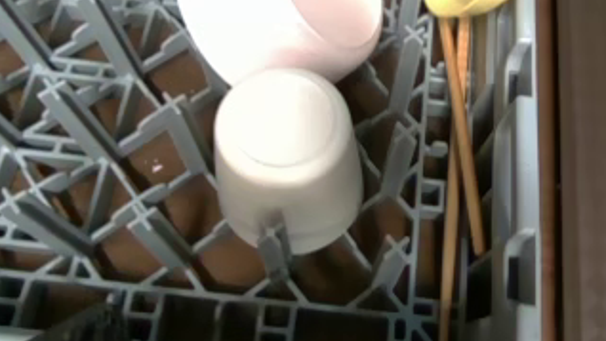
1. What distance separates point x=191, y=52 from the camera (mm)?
402 millimeters
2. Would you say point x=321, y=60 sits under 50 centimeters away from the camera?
yes
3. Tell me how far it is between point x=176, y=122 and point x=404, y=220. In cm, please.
14.0 centimeters
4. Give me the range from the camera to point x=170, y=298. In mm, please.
344 millimeters
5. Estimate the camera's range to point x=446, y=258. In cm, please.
33.4 centimeters
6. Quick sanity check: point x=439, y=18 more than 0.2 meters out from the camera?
yes
